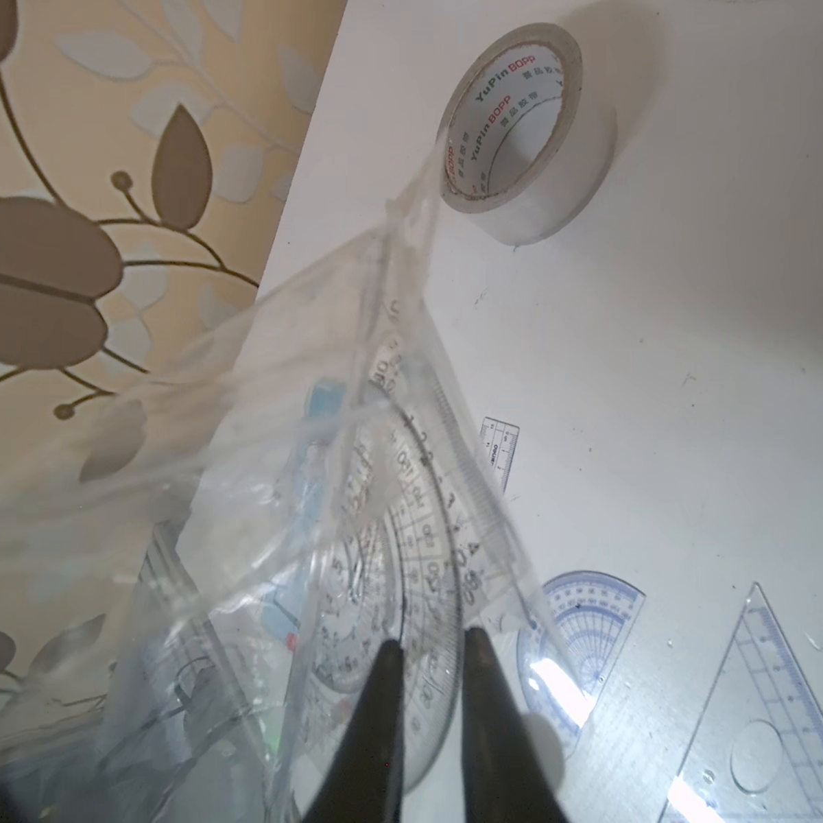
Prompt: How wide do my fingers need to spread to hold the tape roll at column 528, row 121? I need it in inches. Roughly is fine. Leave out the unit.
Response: 4

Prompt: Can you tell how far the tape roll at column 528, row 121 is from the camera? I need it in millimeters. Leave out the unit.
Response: 295

